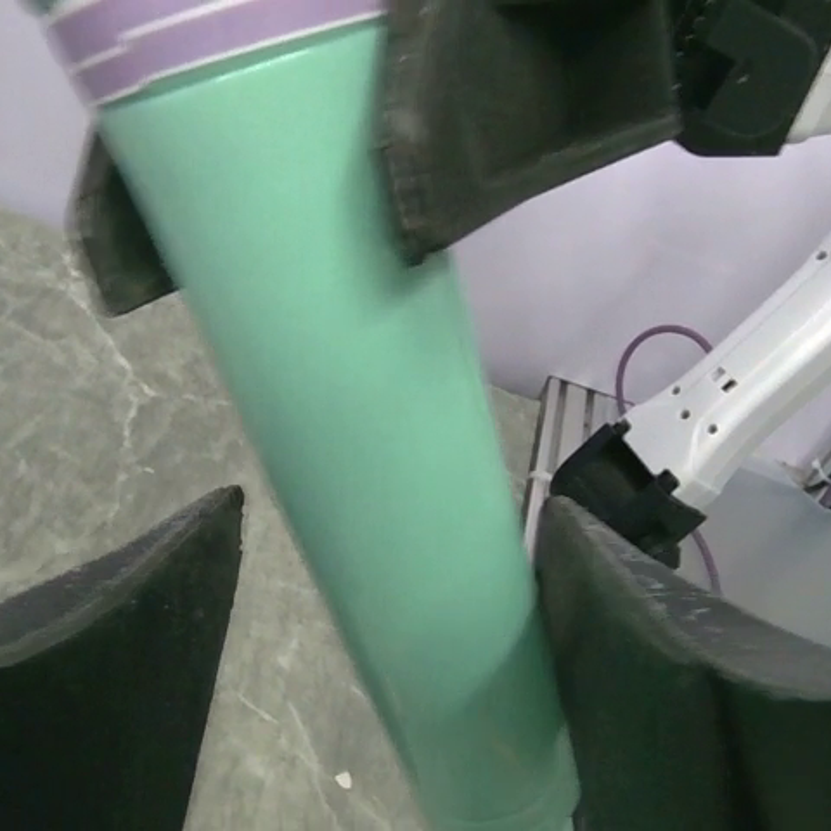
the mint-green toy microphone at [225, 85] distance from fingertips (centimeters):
9.3
